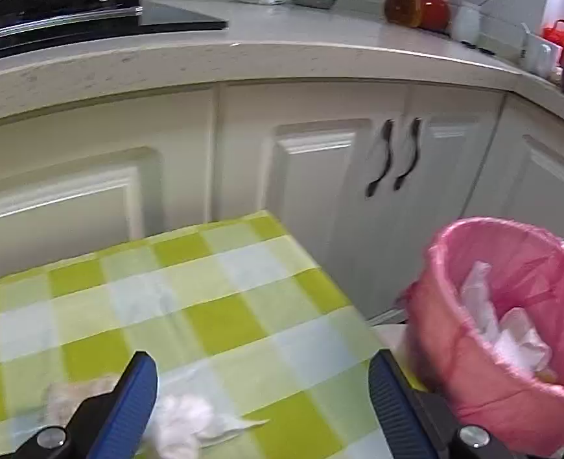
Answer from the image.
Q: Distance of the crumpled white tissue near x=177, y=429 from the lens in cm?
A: 21.4 cm
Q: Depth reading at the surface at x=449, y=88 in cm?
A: 58.2 cm
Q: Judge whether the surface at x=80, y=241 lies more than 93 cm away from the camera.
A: no
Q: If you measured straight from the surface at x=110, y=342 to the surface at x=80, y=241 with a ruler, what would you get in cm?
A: 14.5 cm
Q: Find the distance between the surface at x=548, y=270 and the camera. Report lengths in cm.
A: 39.8 cm
